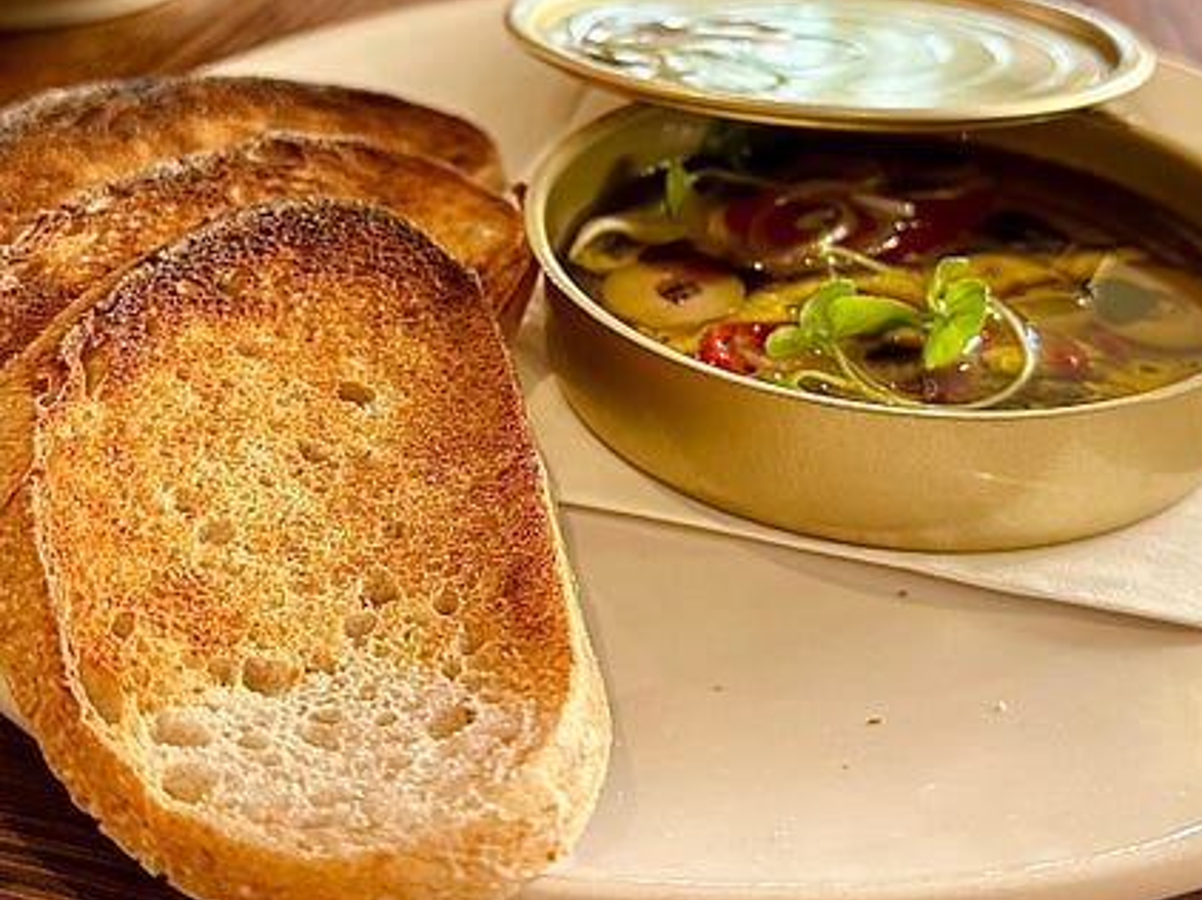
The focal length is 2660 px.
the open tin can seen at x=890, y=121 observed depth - 37 centimetres
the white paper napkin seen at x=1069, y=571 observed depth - 32 centimetres
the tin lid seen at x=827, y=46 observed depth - 41 centimetres
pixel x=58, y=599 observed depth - 30 centimetres
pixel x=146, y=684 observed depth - 30 centimetres
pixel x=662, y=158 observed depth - 40 centimetres
